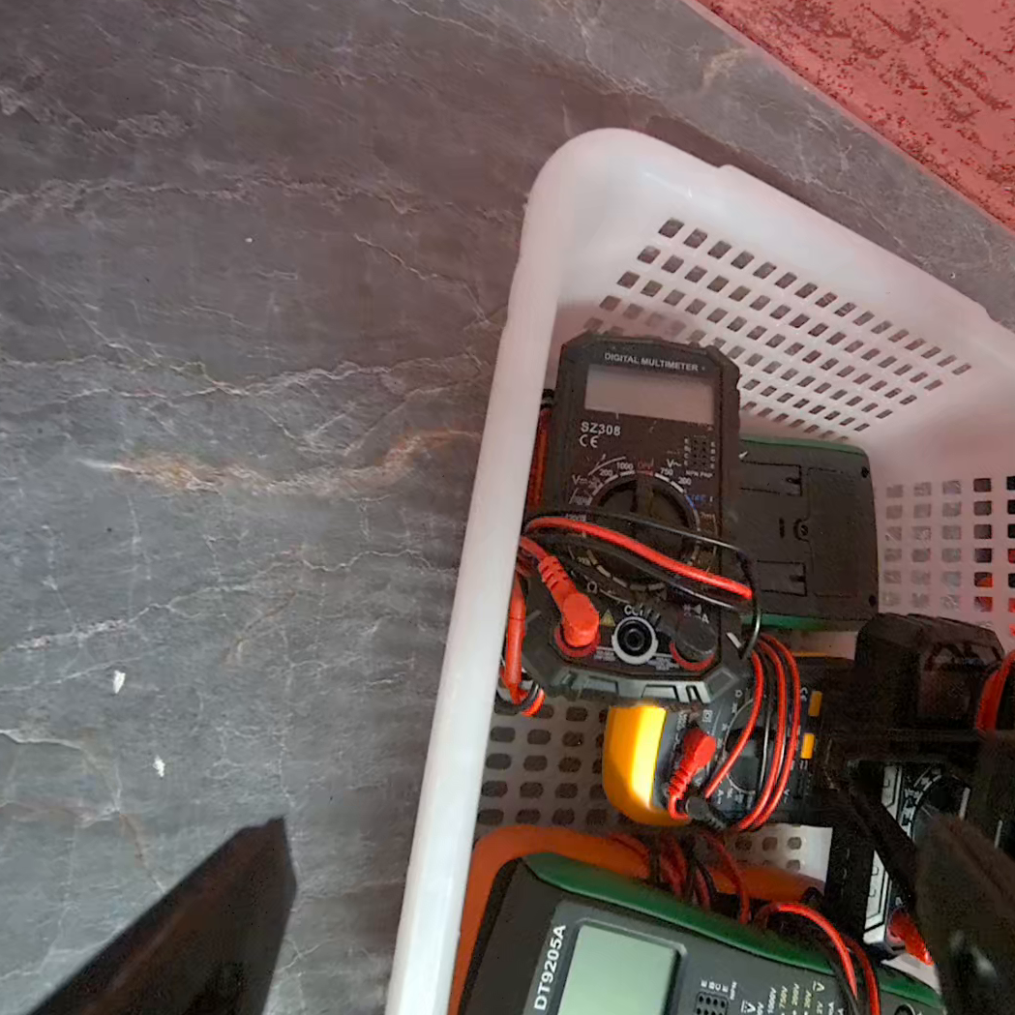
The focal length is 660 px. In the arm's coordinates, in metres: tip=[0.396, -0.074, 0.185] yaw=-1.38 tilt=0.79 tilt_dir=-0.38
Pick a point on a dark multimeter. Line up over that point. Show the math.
Dark multimeter: at (610, 978)
Going straight down, the gripper lands at: (466, 761)
Offset right in the picture ≈ 0.051 m
Offset up in the picture ≈ -0.066 m
Picture right, in the arm's axes = (cos(yaw), sin(yaw)) = (cos(-1.38), sin(-1.38)) = (0.190, -0.982)
Picture up, in the arm's axes = (-sin(yaw), cos(yaw)) = (0.982, 0.190)
Move = offset right * picture right + offset up * picture up = 0.051 * (0.190, -0.982) + (-0.066) * (0.982, 0.190) = (-0.055, -0.063) m
New position = tip + move = (0.396, -0.074) + (-0.055, -0.063) = (0.341, -0.137) m
Distance to move = sqrt((-0.055)^2 + (-0.063)^2) = 0.084 m
Lined up to begin with (within 0.02 m)? 0.084 >= 0.02, so no
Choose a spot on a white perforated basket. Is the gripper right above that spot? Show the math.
White perforated basket: at (668, 249)
Going straight down, the gripper lands at: (466, 761)
Offset right in the picture ≈ 0.075 m
Offset up in the picture ≈ 0.149 m
Picture right, in the arm's axes = (cos(yaw), sin(yaw)) = (cos(-1.38), sin(-1.38)) = (0.190, -0.982)
Picture up, in the arm's axes = (-sin(yaw), cos(yaw)) = (0.982, 0.190)
Move = offset right * picture right + offset up * picture up = 0.075 * (0.190, -0.982) + 0.149 * (0.982, 0.190) = (0.161, -0.045) m
New position = tip + move = (0.396, -0.074) + (0.161, -0.045) = (0.557, -0.119) m
Distance to move = sqrt(0.161^2 + (-0.045)^2) = 0.167 m
Lined up (within 0.02 m)? 0.167 >= 0.02, so no
